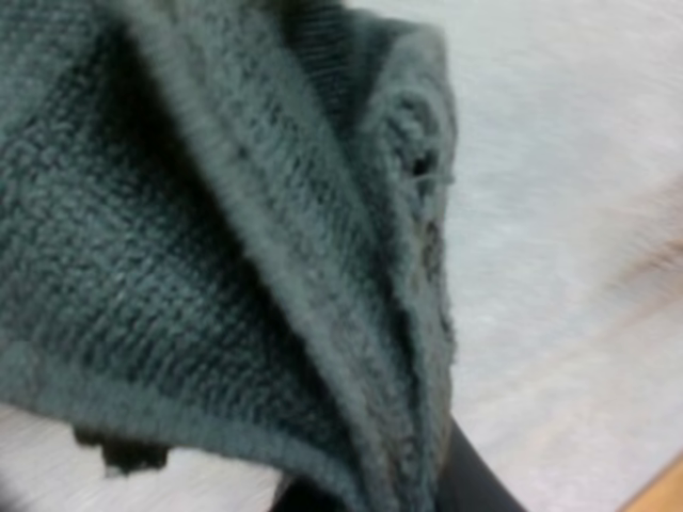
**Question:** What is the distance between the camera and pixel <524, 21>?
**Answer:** Close to 289 millimeters.

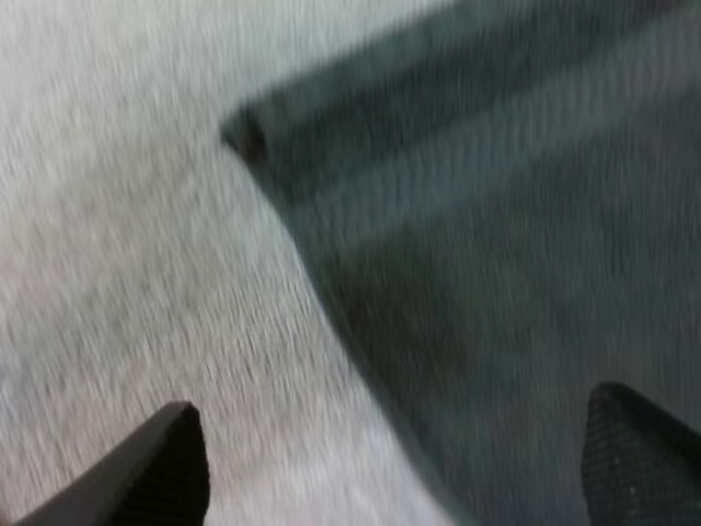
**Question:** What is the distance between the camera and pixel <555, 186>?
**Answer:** Close to 253 millimeters.

